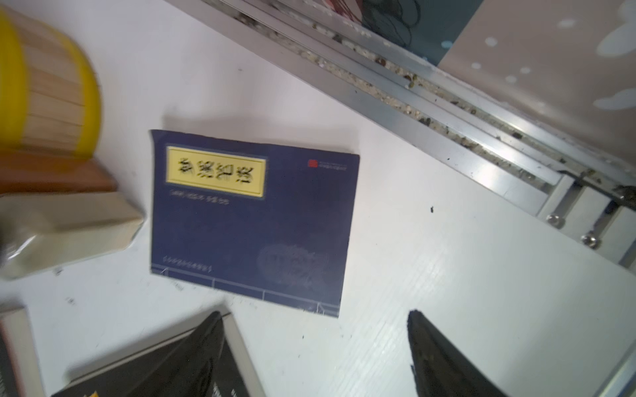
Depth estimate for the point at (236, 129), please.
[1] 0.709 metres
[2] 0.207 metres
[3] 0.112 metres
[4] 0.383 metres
[2]
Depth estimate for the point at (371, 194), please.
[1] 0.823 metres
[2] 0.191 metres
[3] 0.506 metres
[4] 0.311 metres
[2]
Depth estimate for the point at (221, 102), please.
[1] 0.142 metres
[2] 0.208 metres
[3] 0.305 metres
[2]
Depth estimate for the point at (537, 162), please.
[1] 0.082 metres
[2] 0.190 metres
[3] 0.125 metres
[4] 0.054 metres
[2]
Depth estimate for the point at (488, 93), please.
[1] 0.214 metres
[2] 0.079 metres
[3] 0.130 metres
[1]
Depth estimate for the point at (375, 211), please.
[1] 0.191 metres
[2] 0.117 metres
[1]
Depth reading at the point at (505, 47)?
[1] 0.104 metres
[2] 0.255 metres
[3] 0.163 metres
[3]
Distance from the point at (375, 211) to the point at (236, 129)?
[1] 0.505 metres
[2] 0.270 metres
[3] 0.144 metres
[3]
